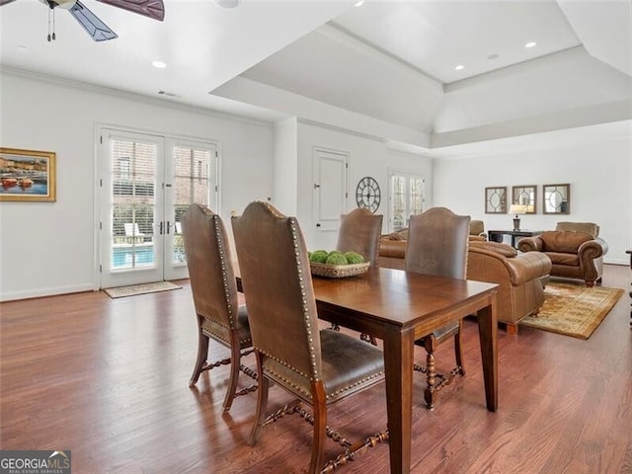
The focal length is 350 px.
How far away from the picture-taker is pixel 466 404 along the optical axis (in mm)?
2094

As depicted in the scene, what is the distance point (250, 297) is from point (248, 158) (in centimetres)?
515

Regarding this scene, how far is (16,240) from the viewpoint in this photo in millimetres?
4379

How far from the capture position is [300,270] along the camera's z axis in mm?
1299

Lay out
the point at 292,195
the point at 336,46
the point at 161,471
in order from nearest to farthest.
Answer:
the point at 161,471, the point at 336,46, the point at 292,195

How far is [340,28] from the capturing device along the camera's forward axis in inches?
199

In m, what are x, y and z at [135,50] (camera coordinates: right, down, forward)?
(-1.91, -1.98, 3.73)

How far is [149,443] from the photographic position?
1.72 meters

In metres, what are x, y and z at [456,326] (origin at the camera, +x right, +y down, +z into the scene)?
(0.88, 0.56, 2.21)

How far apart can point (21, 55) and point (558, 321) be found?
647 cm

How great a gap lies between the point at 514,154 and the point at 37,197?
32.5 feet

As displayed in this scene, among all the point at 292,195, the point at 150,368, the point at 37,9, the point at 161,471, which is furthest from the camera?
the point at 292,195

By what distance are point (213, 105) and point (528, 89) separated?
5724mm

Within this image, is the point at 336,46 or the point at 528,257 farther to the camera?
the point at 336,46

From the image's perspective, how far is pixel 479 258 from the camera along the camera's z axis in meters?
3.52

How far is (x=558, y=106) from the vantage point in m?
6.68

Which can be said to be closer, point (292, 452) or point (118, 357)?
point (292, 452)

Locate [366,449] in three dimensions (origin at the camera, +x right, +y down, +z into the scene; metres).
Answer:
(0.24, 1.01, 1.68)

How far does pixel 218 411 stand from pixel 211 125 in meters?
5.00

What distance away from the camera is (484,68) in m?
6.41

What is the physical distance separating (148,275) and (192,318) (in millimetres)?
2109

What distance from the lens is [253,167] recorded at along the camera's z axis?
645cm

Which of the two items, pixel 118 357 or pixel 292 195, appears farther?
pixel 292 195
